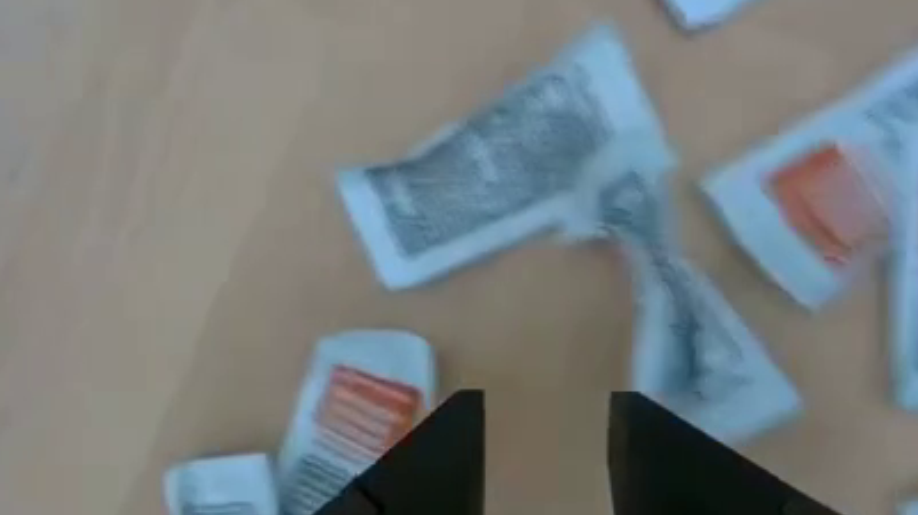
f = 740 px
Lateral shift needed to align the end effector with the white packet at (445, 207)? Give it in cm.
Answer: Left 1.2 centimeters.
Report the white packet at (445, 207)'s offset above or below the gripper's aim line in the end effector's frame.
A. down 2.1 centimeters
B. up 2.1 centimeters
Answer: B
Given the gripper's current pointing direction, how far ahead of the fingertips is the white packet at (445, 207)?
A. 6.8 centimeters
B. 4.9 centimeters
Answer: B
